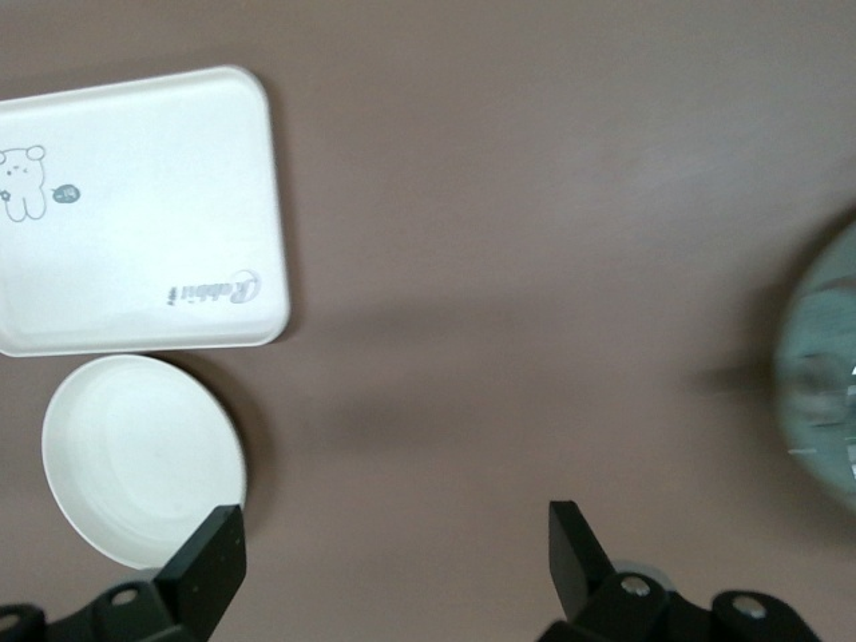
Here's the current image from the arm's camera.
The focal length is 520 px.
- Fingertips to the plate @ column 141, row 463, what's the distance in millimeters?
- Roughly 410mm.
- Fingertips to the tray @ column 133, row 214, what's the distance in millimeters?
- Roughly 390mm.
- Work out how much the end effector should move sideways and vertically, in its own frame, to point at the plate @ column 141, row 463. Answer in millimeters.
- Left: 255mm and down: 105mm.
